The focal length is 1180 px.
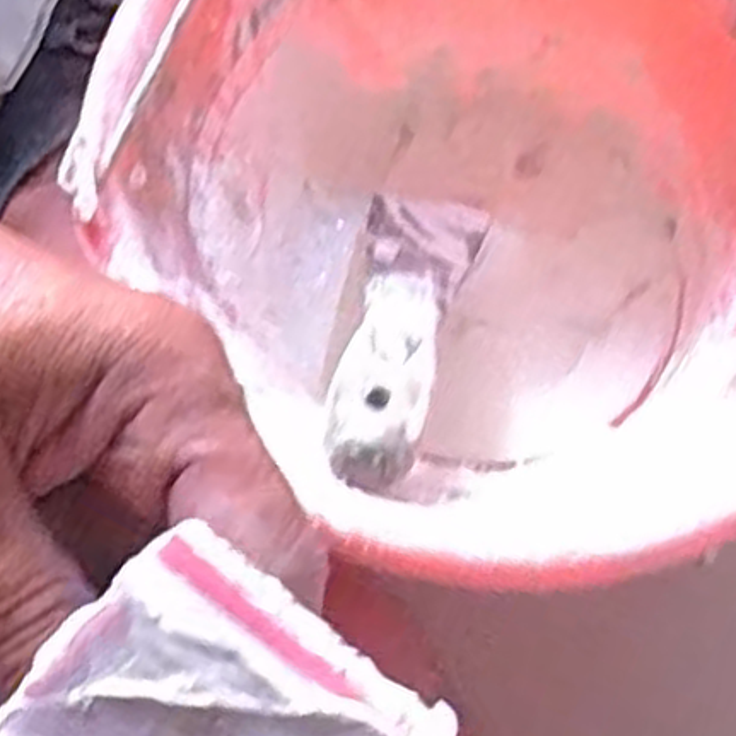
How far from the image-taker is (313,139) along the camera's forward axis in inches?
18.21

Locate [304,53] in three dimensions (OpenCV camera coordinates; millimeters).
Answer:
(-23, -114, 425)

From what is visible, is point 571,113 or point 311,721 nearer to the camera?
point 311,721

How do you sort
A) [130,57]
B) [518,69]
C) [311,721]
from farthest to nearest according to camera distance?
[518,69] → [130,57] → [311,721]

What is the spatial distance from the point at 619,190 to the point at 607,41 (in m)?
0.07

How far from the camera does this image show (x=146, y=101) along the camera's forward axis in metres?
0.35

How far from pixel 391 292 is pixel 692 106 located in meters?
0.14

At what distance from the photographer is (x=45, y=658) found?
192mm

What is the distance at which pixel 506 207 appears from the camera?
49.2 centimetres

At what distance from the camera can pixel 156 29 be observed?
0.34 m

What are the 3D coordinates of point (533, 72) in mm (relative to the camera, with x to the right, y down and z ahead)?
(67, -120, 475)

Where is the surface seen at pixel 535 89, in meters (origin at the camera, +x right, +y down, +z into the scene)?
(0.068, -0.114, 0.481)

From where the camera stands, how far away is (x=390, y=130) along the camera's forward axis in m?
0.48

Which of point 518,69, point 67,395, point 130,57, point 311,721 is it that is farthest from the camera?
point 518,69

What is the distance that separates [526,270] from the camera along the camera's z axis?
48.8 centimetres

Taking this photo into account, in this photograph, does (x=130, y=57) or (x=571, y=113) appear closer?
(x=130, y=57)

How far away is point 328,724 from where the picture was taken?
7.36 inches

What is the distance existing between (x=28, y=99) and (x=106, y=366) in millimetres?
258

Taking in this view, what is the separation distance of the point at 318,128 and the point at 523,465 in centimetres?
15.3

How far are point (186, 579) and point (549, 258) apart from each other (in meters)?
0.33

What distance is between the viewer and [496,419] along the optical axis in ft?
1.52

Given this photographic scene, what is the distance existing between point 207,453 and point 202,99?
20.2 centimetres
